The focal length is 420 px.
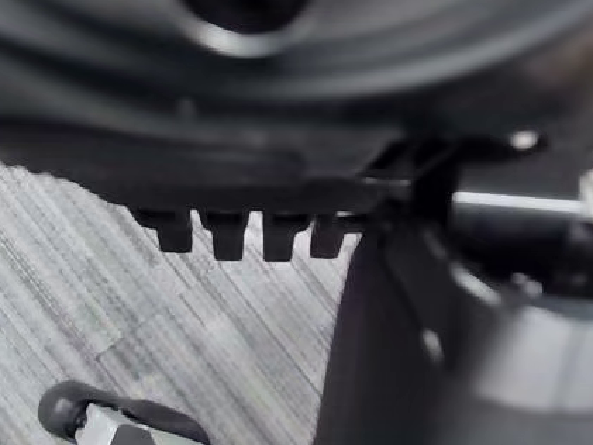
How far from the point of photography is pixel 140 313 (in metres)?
0.499

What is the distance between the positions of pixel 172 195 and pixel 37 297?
0.491 m

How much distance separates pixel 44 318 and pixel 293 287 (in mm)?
317

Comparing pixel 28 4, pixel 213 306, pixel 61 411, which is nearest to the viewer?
pixel 28 4

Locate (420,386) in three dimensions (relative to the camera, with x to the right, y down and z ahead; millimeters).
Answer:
(14, 18, 45)

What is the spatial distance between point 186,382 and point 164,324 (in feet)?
0.258

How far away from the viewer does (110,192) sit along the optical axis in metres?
0.070

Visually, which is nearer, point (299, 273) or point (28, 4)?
point (28, 4)

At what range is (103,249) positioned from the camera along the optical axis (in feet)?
1.647

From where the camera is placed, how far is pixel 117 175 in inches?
2.41

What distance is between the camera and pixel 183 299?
52.2 cm

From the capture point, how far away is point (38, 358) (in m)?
0.448

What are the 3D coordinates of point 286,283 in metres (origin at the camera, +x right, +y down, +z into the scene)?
(-0.014, 0.086, 0.580)

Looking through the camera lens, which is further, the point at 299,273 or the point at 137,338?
the point at 299,273

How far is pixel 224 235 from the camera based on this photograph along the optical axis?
154 millimetres

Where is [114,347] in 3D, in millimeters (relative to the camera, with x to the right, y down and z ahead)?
(-221, 151, 479)

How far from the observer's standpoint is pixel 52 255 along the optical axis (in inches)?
18.92

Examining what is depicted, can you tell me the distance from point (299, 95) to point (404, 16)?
0.042 feet

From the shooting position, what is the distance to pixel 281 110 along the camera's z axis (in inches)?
2.00

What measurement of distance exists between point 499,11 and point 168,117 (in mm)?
36

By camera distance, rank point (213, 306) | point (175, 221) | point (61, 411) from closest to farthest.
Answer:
point (175, 221) < point (61, 411) < point (213, 306)

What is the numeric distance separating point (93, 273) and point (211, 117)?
0.506 meters

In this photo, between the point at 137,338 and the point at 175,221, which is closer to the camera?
the point at 175,221
